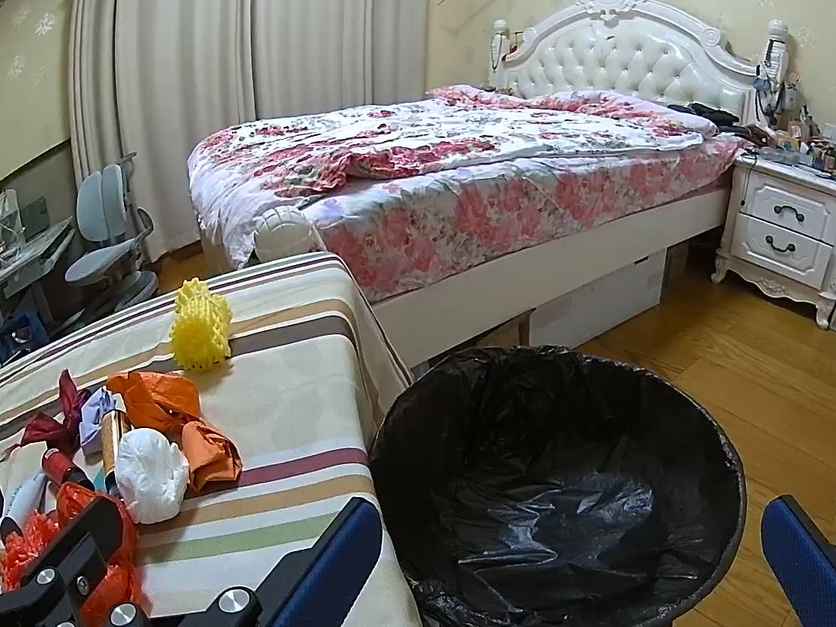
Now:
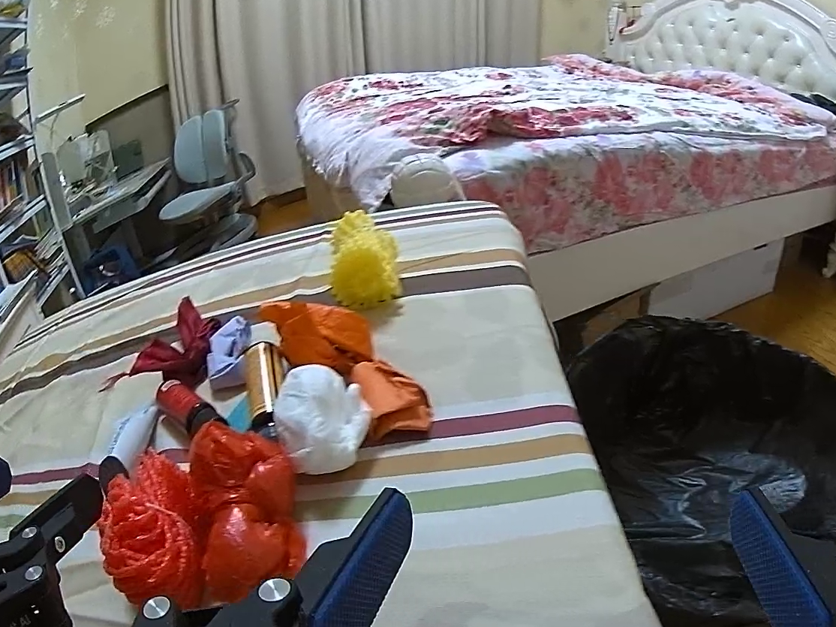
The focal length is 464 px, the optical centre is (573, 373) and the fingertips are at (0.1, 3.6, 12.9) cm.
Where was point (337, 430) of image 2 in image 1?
[159, 484]
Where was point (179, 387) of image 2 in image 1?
[58, 454]
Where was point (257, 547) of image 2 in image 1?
[103, 586]
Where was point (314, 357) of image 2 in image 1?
[149, 421]
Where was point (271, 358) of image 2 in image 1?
[119, 424]
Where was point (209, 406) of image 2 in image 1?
[78, 470]
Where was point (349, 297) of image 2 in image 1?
[187, 362]
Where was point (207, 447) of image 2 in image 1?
[64, 504]
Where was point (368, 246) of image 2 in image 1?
[196, 314]
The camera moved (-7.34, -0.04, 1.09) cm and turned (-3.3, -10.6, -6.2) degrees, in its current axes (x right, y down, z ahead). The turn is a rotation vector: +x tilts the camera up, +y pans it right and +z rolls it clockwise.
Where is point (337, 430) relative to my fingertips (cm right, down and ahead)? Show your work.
Match in image 1: (159, 484)
Lens distortion: too large to triangulate
Depth by eye ≈ 17.7 cm
Right of the camera ≈ -10.0 cm
Down from the camera ≈ 2.4 cm
Offset = (right, down, depth) − fingertips = (-10.0, 2.4, 17.7) − (0.1, 3.6, 12.9) = (-10.1, -1.2, 4.8) cm
Between the fingers? no
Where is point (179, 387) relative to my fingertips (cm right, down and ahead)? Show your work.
Match in image 1: (58, 454)
Lens distortion: too large to triangulate
Depth by eye ≈ 19.6 cm
Right of the camera ≈ -22.8 cm
Down from the camera ≈ 0.8 cm
Offset = (right, down, depth) − fingertips = (-22.8, 0.8, 19.6) − (0.1, 3.6, 12.9) = (-22.9, -2.8, 6.7) cm
Between the fingers? no
